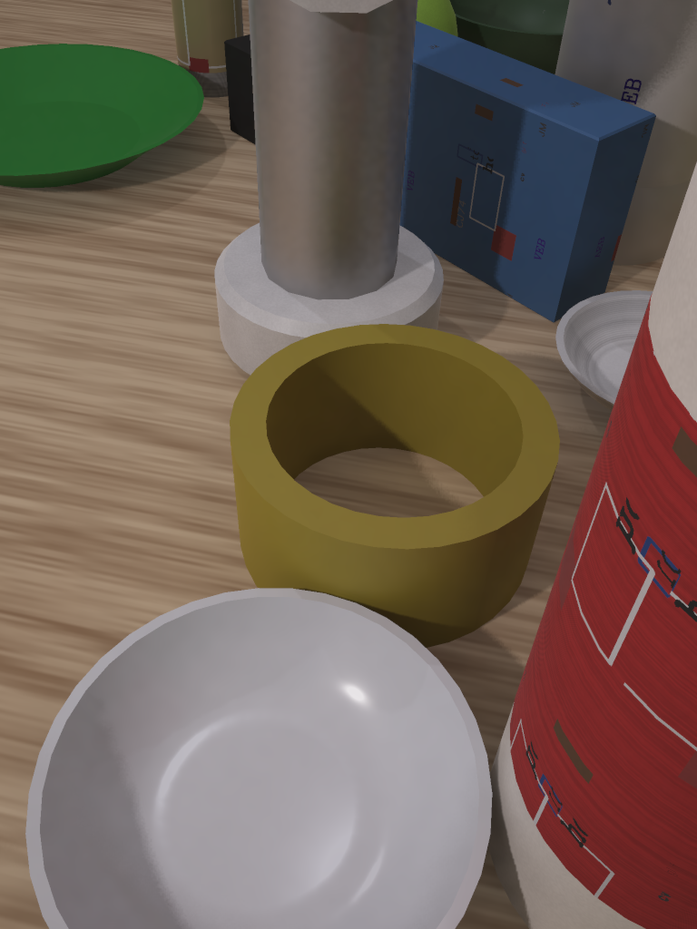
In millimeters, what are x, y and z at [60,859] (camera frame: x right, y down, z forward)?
(-64, 88, 185)

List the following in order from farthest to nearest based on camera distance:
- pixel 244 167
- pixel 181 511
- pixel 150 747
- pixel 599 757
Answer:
pixel 244 167
pixel 181 511
pixel 150 747
pixel 599 757

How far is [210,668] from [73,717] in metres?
0.039

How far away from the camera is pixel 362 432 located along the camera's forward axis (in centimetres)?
30.2

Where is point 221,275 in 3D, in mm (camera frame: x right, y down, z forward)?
(-49, -74, 326)

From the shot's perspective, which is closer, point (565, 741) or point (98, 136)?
point (565, 741)

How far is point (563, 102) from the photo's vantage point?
1.085 ft

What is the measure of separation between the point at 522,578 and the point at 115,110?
1.294ft

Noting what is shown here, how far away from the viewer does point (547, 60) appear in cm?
52.0

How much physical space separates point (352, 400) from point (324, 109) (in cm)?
9.4

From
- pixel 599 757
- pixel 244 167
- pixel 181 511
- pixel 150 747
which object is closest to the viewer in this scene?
pixel 599 757

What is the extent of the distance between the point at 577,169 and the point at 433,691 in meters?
0.212

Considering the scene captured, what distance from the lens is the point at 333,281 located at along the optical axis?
30.9cm

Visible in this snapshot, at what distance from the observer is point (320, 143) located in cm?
27.1

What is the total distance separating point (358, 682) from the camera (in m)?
0.229

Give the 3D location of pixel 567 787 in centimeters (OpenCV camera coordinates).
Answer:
(4.1, 6.0, 15.5)

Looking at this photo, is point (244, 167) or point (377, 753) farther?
point (244, 167)

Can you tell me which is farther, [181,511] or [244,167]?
[244,167]

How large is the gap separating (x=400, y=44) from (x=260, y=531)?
0.514 ft

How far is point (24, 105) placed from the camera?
502mm

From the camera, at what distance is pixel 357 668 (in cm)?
22.9

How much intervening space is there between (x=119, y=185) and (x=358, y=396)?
9.24 inches

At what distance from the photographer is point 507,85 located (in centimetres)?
34.1
